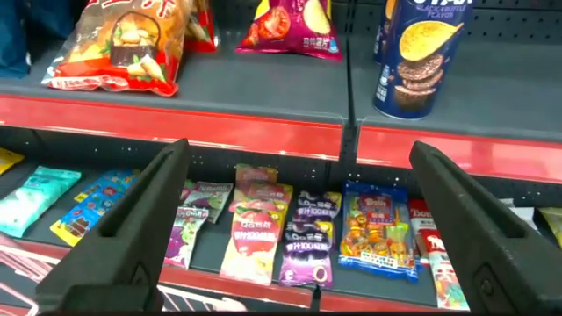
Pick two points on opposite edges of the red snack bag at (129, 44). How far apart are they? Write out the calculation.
Real span ≈ 16.1 cm
Edge pixels: (67, 41), (181, 48)
Span in pixels = sqrt((181 - 67)^2 + (48 - 41)^2) = 114 px
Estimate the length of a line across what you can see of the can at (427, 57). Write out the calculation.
Real span ≈ 6.0 cm
Edge pixels: (388, 47), (450, 63)
Span in pixels = sqrt((450 - 388)^2 + (63 - 47)^2) = 64 px
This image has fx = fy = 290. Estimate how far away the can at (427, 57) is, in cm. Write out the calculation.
Distance = focal length * real span / span in pixels = 290 * 6.0 / 64 = 27.2 cm
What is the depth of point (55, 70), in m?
0.383
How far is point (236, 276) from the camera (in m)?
0.602
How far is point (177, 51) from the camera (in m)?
0.396
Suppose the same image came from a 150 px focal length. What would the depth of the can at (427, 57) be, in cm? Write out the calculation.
Distance = focal length * real span / span in pixels = 150 * 6.0 / 64 = 14.1 cm
